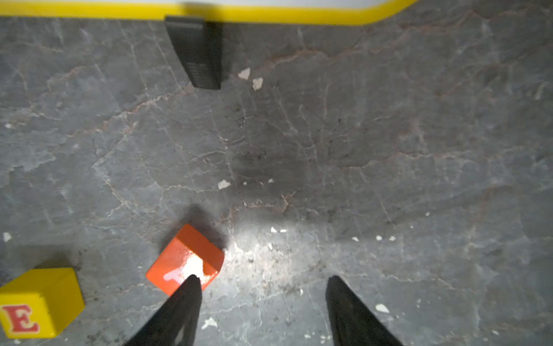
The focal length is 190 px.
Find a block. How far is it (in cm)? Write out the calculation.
Location: (185, 260)
Opposite edges: (164, 248), (209, 284)
Size in pixels = √((209 − 164)² + (284 − 248)²) = 58 px
Real size ≈ 3.0 cm
Distance from the camera = focal length × real size / size in pixels = 190 × 3.0 / 58 = 9.8 cm
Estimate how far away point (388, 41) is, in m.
0.089
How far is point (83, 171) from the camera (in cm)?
10.7
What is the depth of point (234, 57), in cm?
9.2
